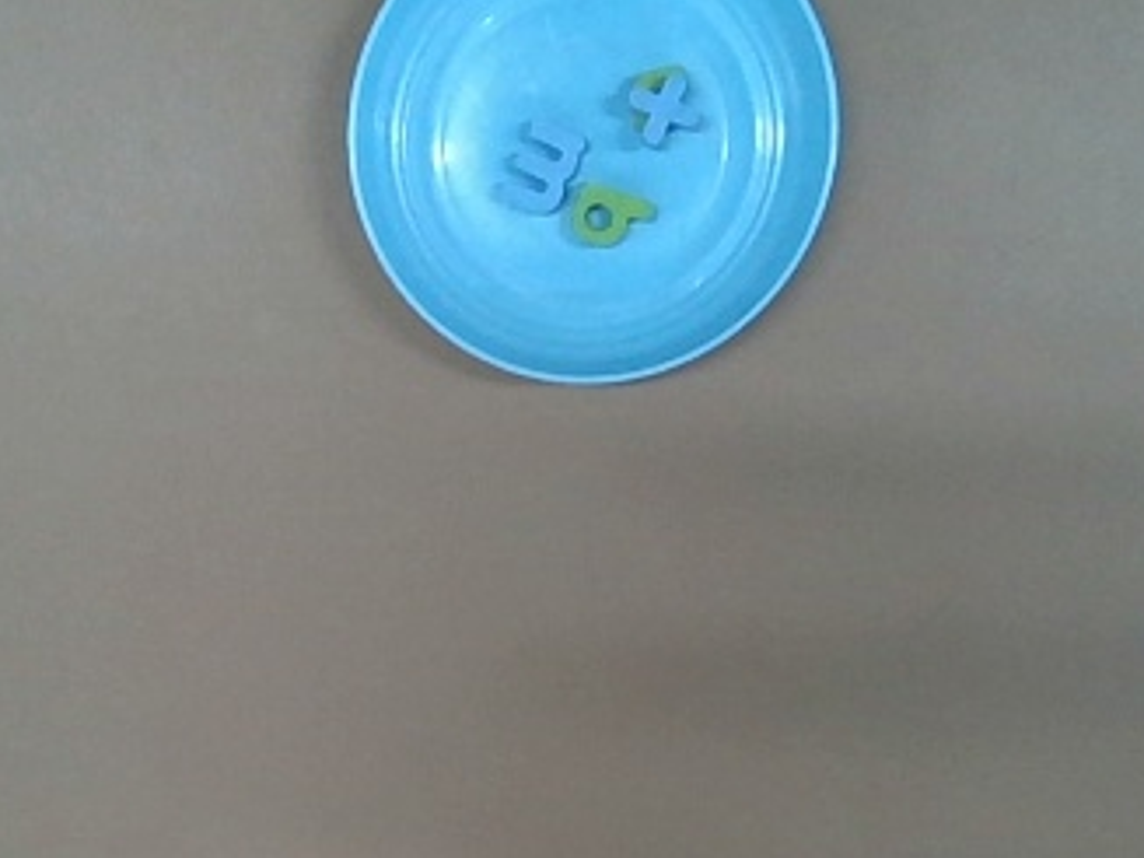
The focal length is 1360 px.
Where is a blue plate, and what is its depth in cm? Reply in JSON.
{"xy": [596, 103], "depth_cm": 56.9}
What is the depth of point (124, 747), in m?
0.64
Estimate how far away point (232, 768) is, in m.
0.64
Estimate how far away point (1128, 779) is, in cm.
63.0
